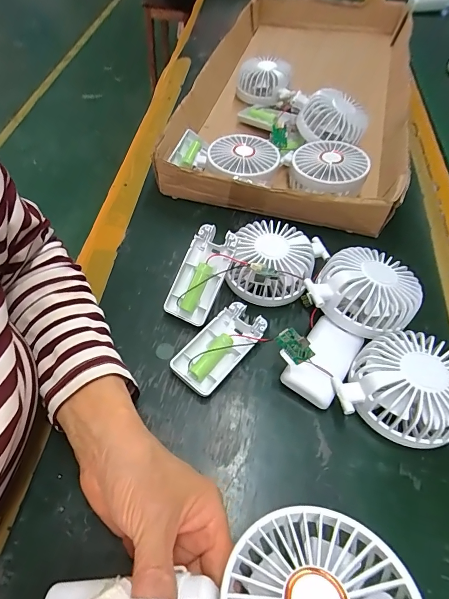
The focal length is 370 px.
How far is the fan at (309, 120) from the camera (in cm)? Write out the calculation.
Endpoints: (238, 114), (367, 121)
Real size ≈ 17.4 cm
Size in pixels = √((367 − 238)² + (121 − 114)²) = 129 px
Distance = focal length × real size ÷ size in pixels = 370 × 17.4 ÷ 129 = 49.9 cm
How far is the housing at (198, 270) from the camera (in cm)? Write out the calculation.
Endpoints: (229, 231), (188, 323)
Real size ≈ 9.9 cm
Size in pixels = √((229 − 188)² + (323 − 231)²) = 101 px
Distance = focal length × real size ÷ size in pixels = 370 × 9.9 ÷ 101 = 36.3 cm
